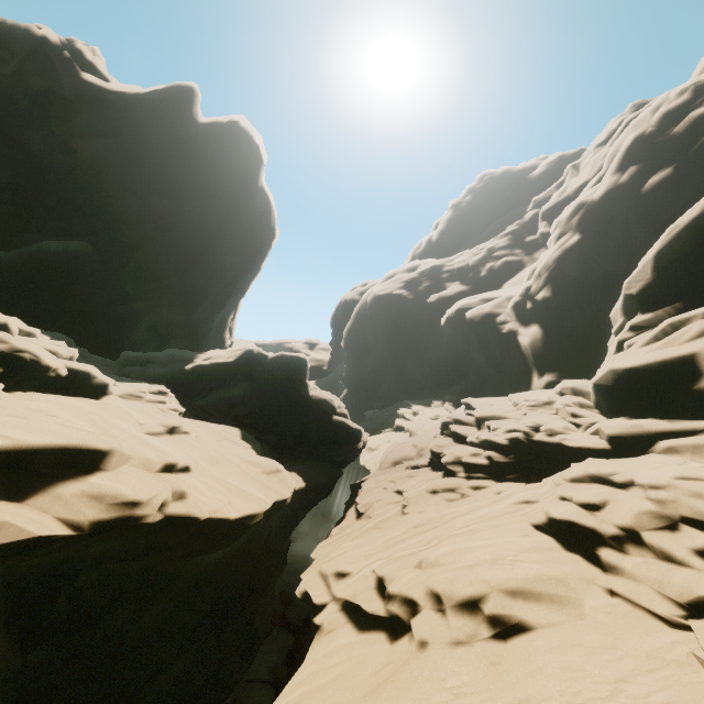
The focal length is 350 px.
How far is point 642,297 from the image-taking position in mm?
13758

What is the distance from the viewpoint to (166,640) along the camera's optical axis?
32.2 ft

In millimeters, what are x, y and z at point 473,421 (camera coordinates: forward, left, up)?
(16938, -5849, -3361)

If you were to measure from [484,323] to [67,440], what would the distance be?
1456 inches

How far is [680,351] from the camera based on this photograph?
34.0 ft

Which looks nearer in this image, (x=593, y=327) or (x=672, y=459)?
(x=672, y=459)

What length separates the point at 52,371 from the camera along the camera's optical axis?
8953 millimetres

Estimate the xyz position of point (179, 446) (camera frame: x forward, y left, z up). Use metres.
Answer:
(10.41, 5.09, -2.78)

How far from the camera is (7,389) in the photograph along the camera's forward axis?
820 centimetres

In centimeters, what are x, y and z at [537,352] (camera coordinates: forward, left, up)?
(2980, -1569, -5)

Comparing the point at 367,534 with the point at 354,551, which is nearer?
the point at 354,551

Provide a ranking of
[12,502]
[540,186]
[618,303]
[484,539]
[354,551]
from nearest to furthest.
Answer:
1. [12,502]
2. [484,539]
3. [354,551]
4. [618,303]
5. [540,186]

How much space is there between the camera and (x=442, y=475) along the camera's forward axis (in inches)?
533

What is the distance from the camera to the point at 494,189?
7856 centimetres

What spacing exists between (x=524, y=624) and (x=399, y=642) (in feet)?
7.48

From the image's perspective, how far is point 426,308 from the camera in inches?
2183

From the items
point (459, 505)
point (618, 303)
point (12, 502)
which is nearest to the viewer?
point (12, 502)

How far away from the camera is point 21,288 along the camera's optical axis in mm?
21172

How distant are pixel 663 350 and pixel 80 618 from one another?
16.6 metres

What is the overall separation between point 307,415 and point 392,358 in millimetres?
41194

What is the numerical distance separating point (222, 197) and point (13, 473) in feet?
96.0

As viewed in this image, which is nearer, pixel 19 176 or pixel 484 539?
pixel 484 539

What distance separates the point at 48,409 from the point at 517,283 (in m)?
48.5
